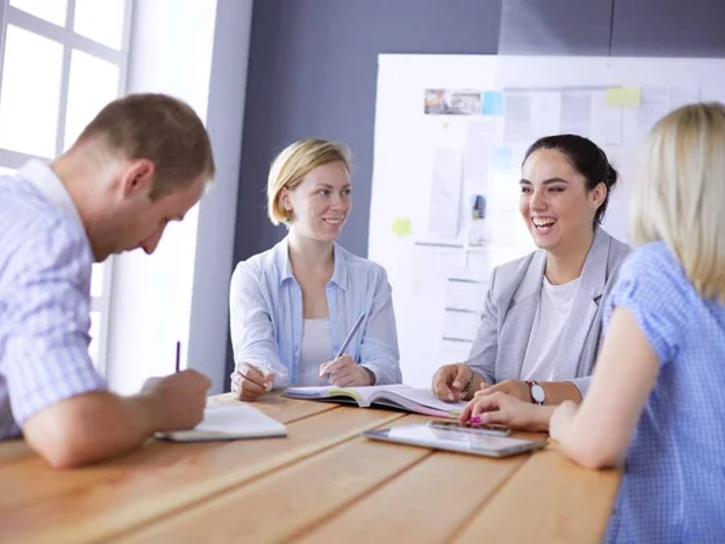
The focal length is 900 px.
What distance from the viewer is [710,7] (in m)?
3.57

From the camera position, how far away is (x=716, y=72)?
11.5 feet

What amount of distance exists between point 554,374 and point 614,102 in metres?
1.68

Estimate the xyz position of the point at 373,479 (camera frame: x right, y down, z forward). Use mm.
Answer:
(14, 259, 1125)

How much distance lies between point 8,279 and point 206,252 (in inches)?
112

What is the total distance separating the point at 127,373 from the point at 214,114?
3.89 ft

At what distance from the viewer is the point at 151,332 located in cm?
386

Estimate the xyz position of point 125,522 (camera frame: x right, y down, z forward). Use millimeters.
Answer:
(-225, 238, 858)

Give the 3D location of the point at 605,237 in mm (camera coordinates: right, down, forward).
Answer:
(644, -92, 2379)

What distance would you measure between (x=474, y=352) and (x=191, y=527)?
1620 mm

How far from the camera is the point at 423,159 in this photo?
155 inches

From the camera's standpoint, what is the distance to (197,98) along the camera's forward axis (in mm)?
3927

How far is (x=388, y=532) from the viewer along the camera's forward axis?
89cm

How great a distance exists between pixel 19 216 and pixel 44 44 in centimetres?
242

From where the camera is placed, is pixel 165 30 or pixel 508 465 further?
pixel 165 30

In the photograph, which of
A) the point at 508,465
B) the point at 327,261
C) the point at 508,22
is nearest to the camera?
the point at 508,465

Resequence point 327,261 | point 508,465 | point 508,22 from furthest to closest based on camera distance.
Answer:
point 508,22, point 327,261, point 508,465

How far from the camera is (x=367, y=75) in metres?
4.09

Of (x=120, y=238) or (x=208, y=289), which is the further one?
(x=208, y=289)

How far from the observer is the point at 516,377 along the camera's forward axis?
2.33m

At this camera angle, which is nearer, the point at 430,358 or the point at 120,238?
the point at 120,238

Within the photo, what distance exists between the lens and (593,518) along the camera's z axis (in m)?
1.01

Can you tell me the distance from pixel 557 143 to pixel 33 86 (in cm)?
196
